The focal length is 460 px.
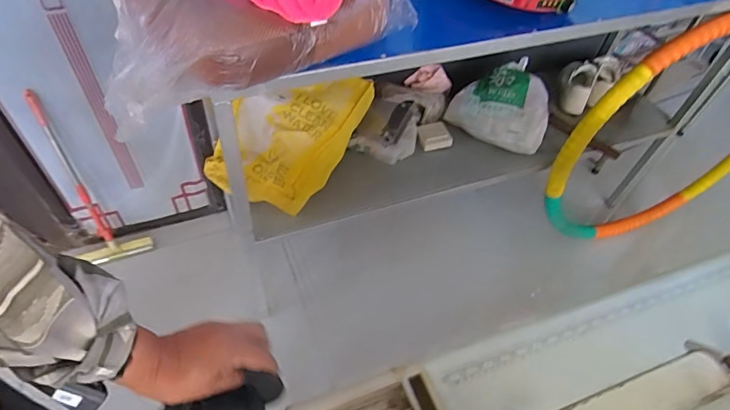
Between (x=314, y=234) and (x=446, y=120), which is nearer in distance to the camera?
(x=446, y=120)

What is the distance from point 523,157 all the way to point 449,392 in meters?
0.984

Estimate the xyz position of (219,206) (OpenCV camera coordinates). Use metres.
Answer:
(-0.533, 0.004, 1.675)

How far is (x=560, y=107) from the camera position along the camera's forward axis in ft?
5.269

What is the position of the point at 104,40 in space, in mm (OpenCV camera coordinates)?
(-617, -391, 1087)

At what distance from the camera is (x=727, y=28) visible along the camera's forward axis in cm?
117.4

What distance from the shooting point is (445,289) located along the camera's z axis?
159.0 centimetres

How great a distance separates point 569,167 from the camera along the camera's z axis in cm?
131.7

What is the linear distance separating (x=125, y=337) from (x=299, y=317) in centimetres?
116.0

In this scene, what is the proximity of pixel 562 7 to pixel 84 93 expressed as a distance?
3.836 feet

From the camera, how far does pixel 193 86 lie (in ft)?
2.325

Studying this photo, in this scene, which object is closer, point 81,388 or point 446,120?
point 81,388

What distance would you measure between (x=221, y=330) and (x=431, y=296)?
1.146 metres

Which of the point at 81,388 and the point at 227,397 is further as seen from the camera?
the point at 227,397

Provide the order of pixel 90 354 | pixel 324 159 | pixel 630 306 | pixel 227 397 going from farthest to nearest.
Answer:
1. pixel 324 159
2. pixel 630 306
3. pixel 227 397
4. pixel 90 354

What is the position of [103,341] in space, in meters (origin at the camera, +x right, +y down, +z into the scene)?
(-0.231, 0.120, 0.405)

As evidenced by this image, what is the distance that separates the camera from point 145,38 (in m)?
0.682

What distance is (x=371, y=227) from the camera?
5.386ft

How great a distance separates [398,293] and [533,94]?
0.777m

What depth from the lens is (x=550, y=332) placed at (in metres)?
0.643

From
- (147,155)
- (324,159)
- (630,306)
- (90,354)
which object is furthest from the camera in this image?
(147,155)

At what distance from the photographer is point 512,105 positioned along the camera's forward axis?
4.355ft

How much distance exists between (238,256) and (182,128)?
487mm
